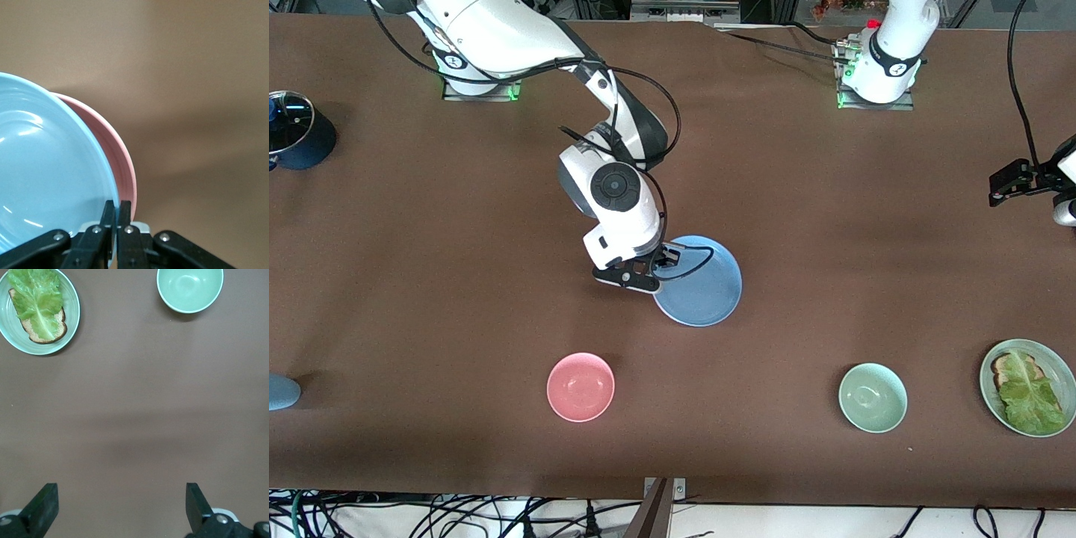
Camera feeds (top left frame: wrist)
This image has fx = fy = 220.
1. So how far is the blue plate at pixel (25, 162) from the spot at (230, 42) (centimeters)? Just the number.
22.0
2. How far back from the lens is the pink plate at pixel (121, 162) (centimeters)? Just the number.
21.1
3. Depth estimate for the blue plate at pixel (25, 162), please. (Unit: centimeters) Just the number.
17.3
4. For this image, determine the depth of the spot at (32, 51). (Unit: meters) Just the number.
0.233
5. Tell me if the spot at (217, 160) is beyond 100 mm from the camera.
Yes.
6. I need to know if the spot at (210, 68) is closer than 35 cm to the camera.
Yes.
